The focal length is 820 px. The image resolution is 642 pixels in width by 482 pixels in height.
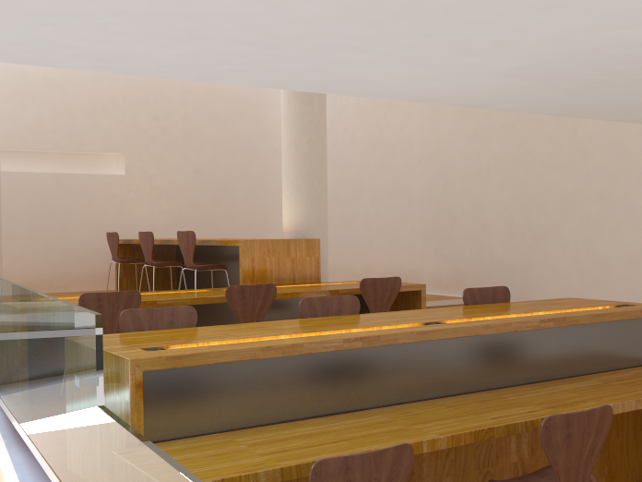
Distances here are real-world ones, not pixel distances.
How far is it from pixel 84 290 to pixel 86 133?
72.6 inches

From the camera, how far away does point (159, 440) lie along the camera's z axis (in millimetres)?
2967

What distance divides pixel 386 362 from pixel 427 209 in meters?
5.22

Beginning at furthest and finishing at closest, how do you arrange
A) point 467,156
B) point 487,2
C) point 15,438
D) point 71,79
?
1. point 71,79
2. point 467,156
3. point 15,438
4. point 487,2

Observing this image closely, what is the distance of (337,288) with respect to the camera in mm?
6312

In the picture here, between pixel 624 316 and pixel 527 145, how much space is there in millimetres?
3310

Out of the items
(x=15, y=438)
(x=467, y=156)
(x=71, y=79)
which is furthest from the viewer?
(x=71, y=79)

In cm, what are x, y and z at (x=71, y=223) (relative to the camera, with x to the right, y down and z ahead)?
(-291, -20, 956)

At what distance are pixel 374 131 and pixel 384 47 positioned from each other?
8.61 m

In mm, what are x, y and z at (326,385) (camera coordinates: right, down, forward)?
(21, 593, 3354)

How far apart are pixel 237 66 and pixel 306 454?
6.75ft

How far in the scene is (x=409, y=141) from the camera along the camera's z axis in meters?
8.84

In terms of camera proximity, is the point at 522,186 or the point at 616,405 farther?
the point at 522,186

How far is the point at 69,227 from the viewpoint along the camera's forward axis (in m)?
9.54

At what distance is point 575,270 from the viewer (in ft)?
22.9

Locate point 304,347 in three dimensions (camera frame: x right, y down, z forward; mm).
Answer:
(-65, 429, 3286)

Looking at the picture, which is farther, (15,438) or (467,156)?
(467,156)

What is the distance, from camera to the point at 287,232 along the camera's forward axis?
7.61 meters

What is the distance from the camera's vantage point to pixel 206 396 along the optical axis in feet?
10.1

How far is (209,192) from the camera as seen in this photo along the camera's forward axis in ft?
34.5

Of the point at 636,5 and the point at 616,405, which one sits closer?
the point at 636,5

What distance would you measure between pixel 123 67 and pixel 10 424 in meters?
4.67

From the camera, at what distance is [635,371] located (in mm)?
4283
